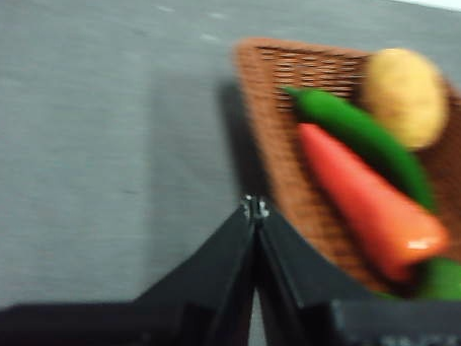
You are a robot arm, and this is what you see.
how far left-right is the carrot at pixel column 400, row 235 relative to the hand
Report lengths in centimeters. Digits only. Positive means left.
Answer: -7.8
Based on this wrist cam shot, is the yellow-brown potato left of where the TCP is now?
Answer: No.
How much further along its pointing direction must the tool tip go to reach the level of the yellow-brown potato (centimeters)? Digits only.
Answer: 22.7
